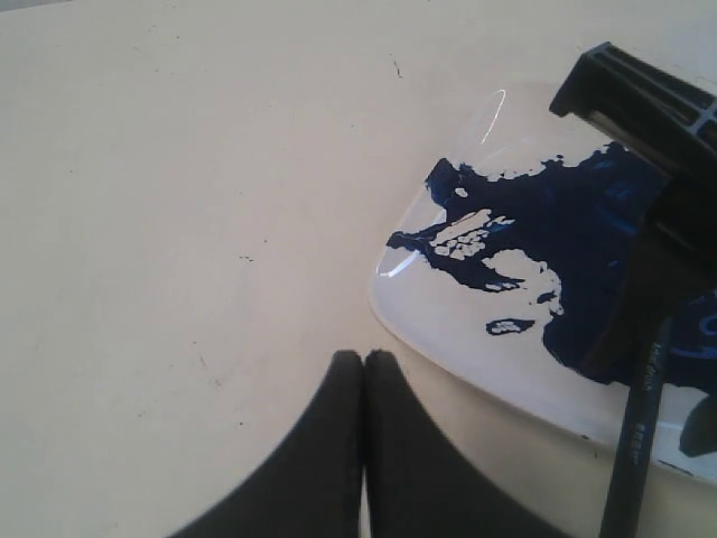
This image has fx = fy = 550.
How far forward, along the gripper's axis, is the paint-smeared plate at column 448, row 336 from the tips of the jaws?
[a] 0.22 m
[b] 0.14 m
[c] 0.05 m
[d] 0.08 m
[b]
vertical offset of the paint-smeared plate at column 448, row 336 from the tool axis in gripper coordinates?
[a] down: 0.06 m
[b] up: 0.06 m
[a]
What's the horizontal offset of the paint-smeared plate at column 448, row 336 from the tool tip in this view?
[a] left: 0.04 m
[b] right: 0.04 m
[b]
